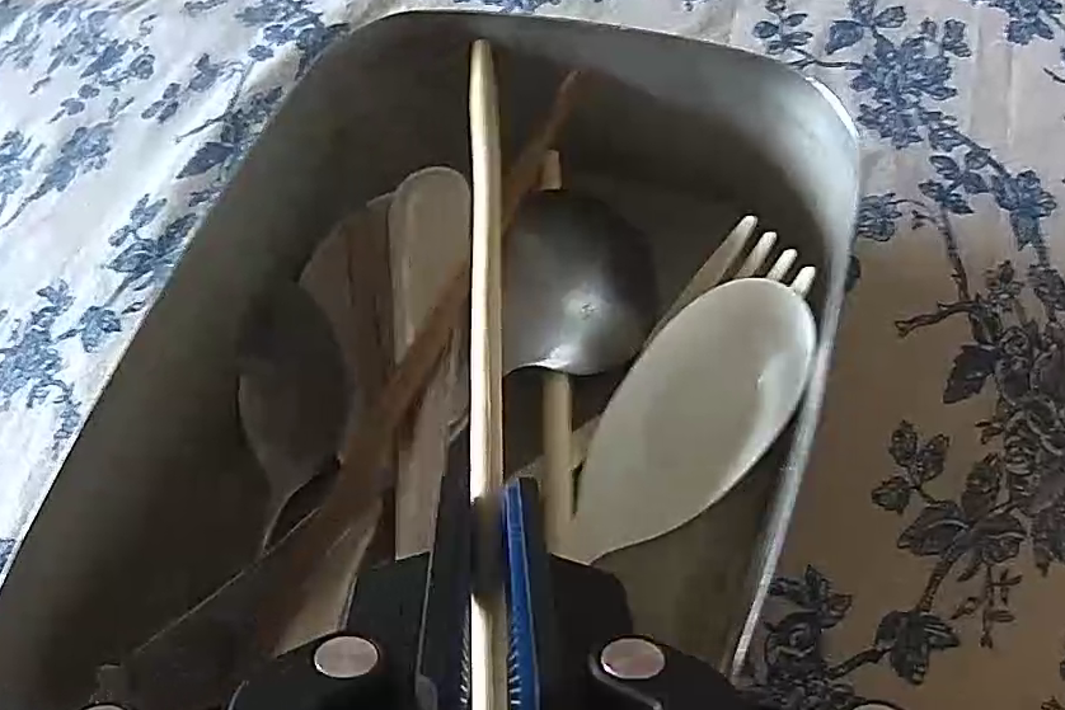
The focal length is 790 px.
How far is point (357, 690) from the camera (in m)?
0.073
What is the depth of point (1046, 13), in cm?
20.9
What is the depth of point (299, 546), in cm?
13.9
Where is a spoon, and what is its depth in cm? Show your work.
Pixel: (713, 393)
Edge pixels: (623, 382), (745, 474)
Size in the image = √((745 - 623)² + (474 - 382)²) = 153 px
True size ≈ 3.1 cm
Depth = focal length × true size / size in the image = 790 × 3.1 / 153 = 16.0 cm
